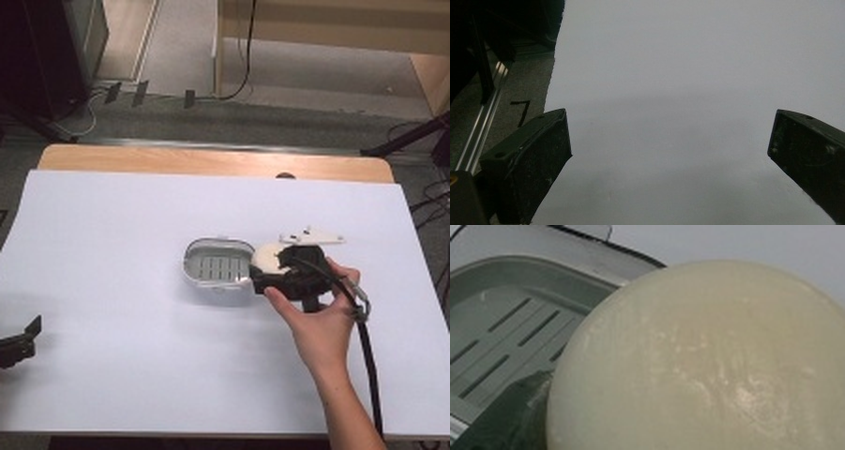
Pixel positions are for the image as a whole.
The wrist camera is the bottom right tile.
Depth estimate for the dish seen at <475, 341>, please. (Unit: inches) I'd say 7.2 inches.
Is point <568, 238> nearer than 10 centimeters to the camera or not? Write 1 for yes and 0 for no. 0
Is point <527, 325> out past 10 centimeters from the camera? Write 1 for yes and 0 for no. 1
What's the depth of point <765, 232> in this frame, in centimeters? It's roughly 24.4 centimeters from the lens.
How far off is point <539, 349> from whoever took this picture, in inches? It's 7.0 inches away.
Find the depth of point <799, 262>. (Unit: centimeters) That's 22.8 centimeters.
